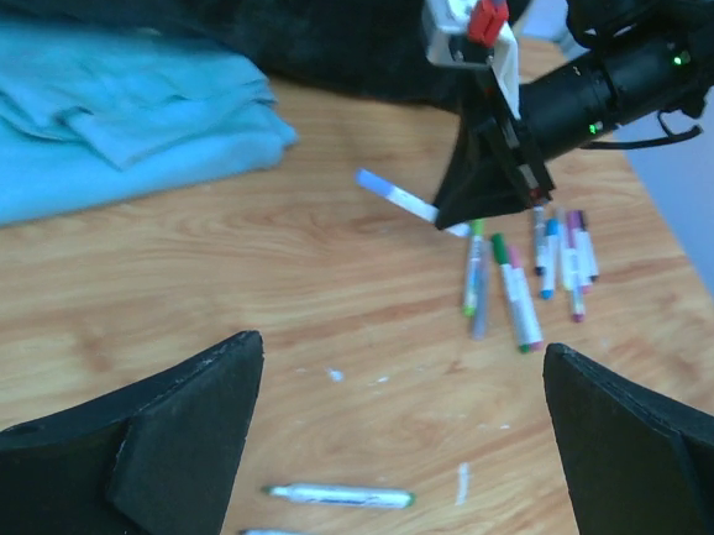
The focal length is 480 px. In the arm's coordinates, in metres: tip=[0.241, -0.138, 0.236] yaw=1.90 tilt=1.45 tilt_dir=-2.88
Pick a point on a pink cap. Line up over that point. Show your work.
Pink cap: at (514, 258)
Spot straight below the gripper: (250, 473)
Offset right in the image ≈ 0.242 m
Offset up in the image ≈ 0.249 m
Image right, in the arm's axes = (cos(yaw), sin(yaw)) = (cos(1.90), sin(1.90)) = (-0.323, 0.946)
Image up, in the arm's axes = (-sin(yaw), cos(yaw)) = (-0.946, -0.323)
Move = offset right × image right + offset up × image up = 0.242 × (-0.323, 0.946) + 0.249 × (-0.946, -0.323) = (-0.314, 0.149) m
New position = tip + move = (0.241, -0.138) + (-0.314, 0.149) = (-0.073, 0.011) m
Distance to move = √((-0.314)² + 0.149²) = 0.348 m
Lined up before moving (within 0.02 m)? 0.348 ≥ 0.02, so no
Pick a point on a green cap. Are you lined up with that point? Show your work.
Green cap: at (498, 240)
Spot straight below the gripper: (250, 473)
Offset right in the image ≈ 0.221 m
Offset up in the image ≈ 0.268 m
Image right, in the arm's axes = (cos(yaw), sin(yaw)) = (cos(1.90), sin(1.90)) = (-0.323, 0.946)
Image up, in the arm's axes = (-sin(yaw), cos(yaw)) = (-0.946, -0.323)
Move = offset right × image right + offset up × image up = 0.221 × (-0.323, 0.946) + 0.268 × (-0.946, -0.323) = (-0.325, 0.123) m
New position = tip + move = (0.241, -0.138) + (-0.325, 0.123) = (-0.084, -0.015) m
Distance to move = √((-0.325)² + 0.123²) = 0.347 m
Lined up (within 0.02 m)? 0.347 ≥ 0.02, so no
